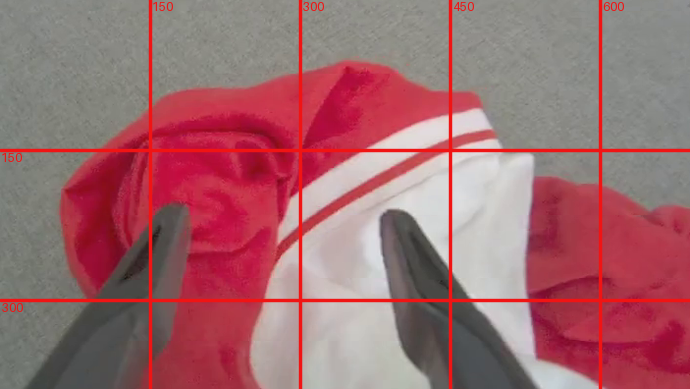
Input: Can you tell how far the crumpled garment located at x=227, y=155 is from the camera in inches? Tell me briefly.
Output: 5.1 in from the camera.
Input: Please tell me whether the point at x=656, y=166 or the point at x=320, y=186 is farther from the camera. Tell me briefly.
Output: Farther: the point at x=656, y=166
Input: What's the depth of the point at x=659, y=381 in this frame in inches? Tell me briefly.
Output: Somewhere near 6.9 in.
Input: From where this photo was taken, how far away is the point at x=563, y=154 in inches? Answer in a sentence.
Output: That's 8.6 in.
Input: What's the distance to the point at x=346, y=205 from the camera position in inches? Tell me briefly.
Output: Roughly 5.7 in.
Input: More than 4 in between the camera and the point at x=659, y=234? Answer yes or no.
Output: yes
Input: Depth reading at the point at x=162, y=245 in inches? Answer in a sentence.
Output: It's 3.3 in away.
